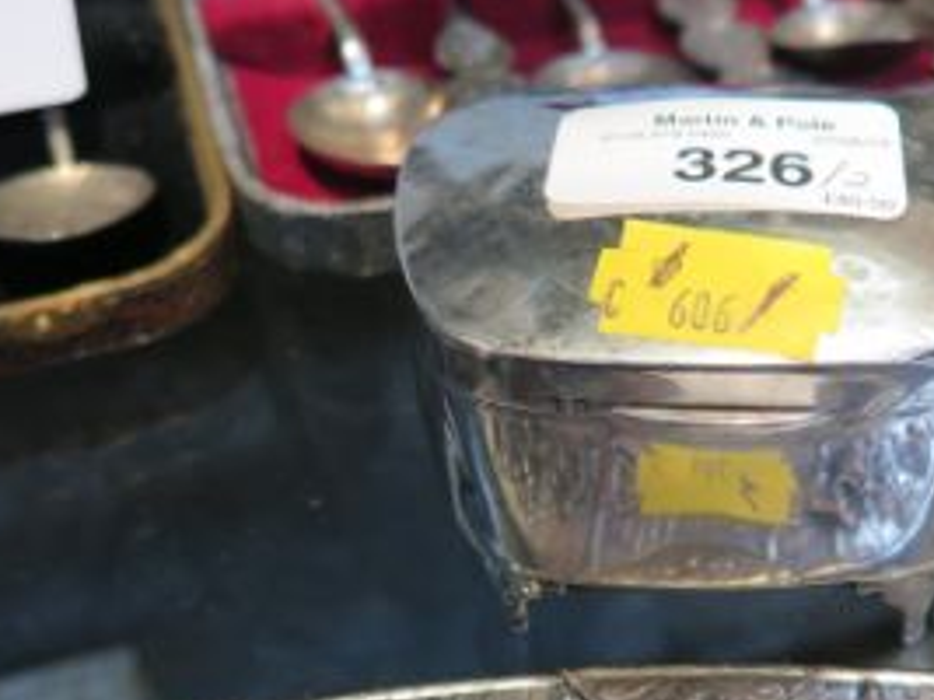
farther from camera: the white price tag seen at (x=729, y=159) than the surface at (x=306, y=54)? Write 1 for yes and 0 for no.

0

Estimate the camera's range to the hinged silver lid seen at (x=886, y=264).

About 26.9 centimeters from the camera.

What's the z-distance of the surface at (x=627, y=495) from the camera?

Its depth is about 27.9 centimeters.

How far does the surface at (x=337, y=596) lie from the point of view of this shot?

Close to 32.0 centimeters.

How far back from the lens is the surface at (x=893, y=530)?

Its depth is about 28.6 centimeters.

